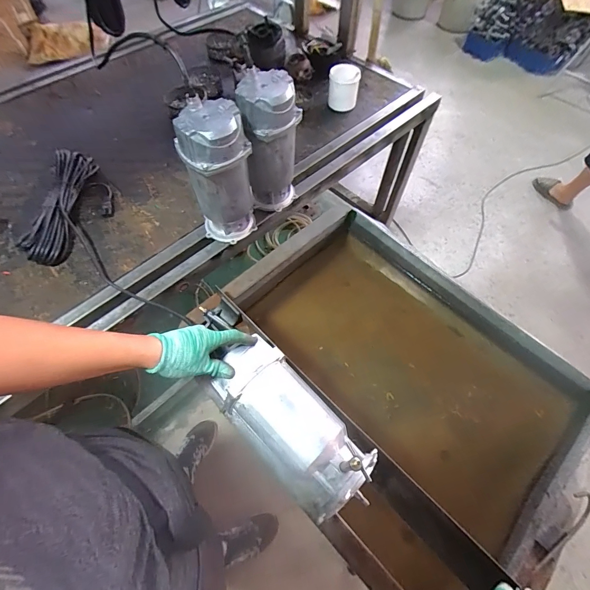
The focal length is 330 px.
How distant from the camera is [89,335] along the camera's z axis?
1.415 ft

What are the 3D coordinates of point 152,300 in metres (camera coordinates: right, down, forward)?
(-0.327, 0.013, 0.768)

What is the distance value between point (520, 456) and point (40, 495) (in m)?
0.80

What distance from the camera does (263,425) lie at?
530mm

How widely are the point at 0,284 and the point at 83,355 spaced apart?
617 millimetres

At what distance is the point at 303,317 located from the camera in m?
0.92

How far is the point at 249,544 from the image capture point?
1.13 metres

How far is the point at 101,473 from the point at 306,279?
0.68 m

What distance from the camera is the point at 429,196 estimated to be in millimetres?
2077

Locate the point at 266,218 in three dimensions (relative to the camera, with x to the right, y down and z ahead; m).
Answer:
(-0.076, -0.200, 0.879)

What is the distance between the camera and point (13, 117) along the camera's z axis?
1146mm

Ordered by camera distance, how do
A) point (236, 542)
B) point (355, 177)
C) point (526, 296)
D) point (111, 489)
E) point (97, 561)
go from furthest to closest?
point (355, 177) > point (526, 296) > point (236, 542) > point (111, 489) > point (97, 561)

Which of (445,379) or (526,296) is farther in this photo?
(526,296)

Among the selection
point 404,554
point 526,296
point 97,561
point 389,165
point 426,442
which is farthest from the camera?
point 526,296

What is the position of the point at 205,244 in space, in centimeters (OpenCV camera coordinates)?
(-22.7, -12.9, 84.9)

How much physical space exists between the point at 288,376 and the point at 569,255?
2.10 metres

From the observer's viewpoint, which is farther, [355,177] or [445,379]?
[355,177]

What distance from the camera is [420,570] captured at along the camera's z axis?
647mm

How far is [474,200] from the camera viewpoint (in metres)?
2.07

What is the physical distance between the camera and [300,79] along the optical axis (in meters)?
1.26

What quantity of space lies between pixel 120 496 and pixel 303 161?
896 mm

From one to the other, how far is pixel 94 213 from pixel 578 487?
1220 millimetres

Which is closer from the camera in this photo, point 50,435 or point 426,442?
point 50,435
